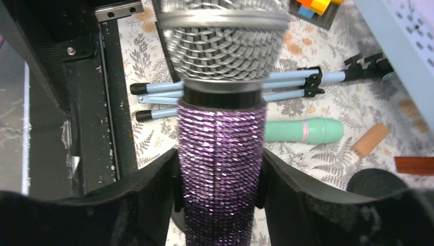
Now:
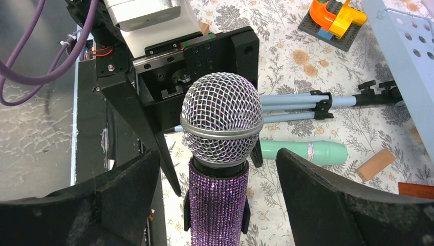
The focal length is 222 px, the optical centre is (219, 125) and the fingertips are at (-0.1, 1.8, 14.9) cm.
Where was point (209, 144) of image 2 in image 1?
[214, 41]
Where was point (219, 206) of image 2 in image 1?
[231, 156]
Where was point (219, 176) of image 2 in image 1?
[229, 106]
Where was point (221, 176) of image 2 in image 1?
[231, 106]
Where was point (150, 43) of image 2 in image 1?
out of view
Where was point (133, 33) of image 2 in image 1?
out of view
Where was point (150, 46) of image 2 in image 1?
out of view
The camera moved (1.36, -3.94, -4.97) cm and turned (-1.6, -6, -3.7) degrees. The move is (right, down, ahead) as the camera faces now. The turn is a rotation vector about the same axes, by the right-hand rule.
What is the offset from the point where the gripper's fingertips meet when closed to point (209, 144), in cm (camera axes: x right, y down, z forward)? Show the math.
Same point in image 1: (214, 41)
Lens distortion: small
Without the rotation = (214, 41) rotated by (1.6, 6, 3.7) degrees = (243, 34)
Disparity in y = 34 − 144 = -110 px
Pixels from centre = 34 − 125 = -91 px
Depth = (focal length × move down − pixels from centre × move ahead) / disparity = (222 × (-3.94) − (-91) × (-4.97)) / (-110) = (-874.68 − 452.27) / (-110) = -1326.95 / (-110) = 12.1 cm
Right of the camera = (x − centre x) × depth / focal length = (209 − 219) × 12.1 / 222 = -0.5 cm
Down from the camera = (y − centre y) × depth / focal length = (144 − 125) × 12.1 / 222 = 1.0 cm
From the fingertips = (right, down, depth) − fingertips = (-0.5, 1.0, 12.1) − (-0.1, 1.8, 14.9) = (-0.4, -0.8, -2.8) cm
Would closing now pinch that exact spot? no
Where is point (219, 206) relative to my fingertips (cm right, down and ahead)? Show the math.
Same point in image 1: (231, 156)
Lens distortion: small
Without the rotation = (231, 156) rotated by (1.6, 6, 3.7) degrees = (253, 151)
Disparity in y = 151 − 206 = -55 px
Pixels from centre = 151 − 125 = 26 px
Depth = (focal length × move down − pixels from centre × move ahead) / disparity = (222 × (-3.94) − 26 × (-4.97)) / (-55) = (-874.68 − (-129.22)) / (-55) = -745.46 / (-55) = 13.6 cm
Right of the camera = (x − centre x) × depth / focal length = (219 − 219) × 13.6 / 222 = 0.0 cm
Down from the camera = (y − centre y) × depth / focal length = (206 − 125) × 13.6 / 222 = 5.0 cm
From the fingertips = (right, down, depth) − fingertips = (0.0, 5.0, 13.6) − (-0.1, 1.8, 14.9) = (0.1, 3.2, -1.3) cm
Would closing now pinch that exact spot? maybe
